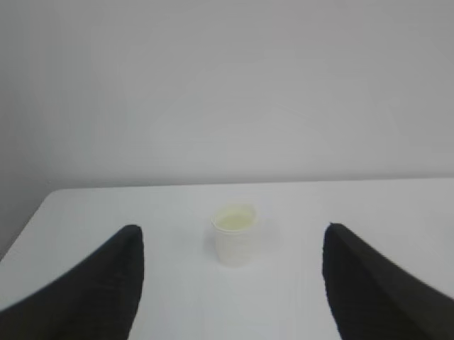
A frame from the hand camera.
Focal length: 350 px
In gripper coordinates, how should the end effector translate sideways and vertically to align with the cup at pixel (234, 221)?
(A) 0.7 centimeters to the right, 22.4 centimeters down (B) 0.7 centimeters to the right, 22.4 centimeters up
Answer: A
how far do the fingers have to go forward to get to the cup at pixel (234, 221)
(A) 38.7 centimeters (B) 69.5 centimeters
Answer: A
